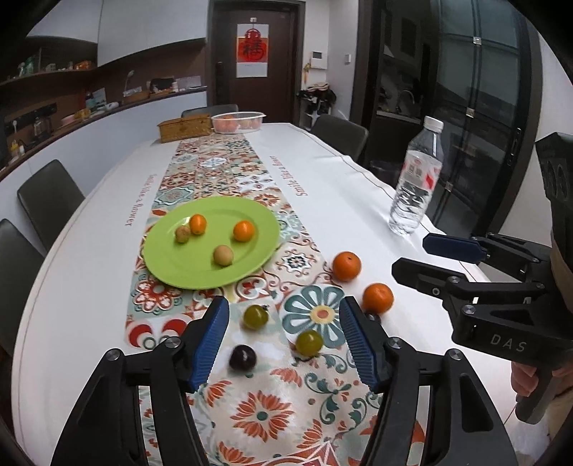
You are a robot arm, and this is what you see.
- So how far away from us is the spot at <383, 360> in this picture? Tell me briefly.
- Roughly 6.8 centimeters.
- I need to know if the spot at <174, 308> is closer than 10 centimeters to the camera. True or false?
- False.
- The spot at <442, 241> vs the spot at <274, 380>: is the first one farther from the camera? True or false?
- False.
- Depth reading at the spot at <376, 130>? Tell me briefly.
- Roughly 179.9 centimeters from the viewpoint.
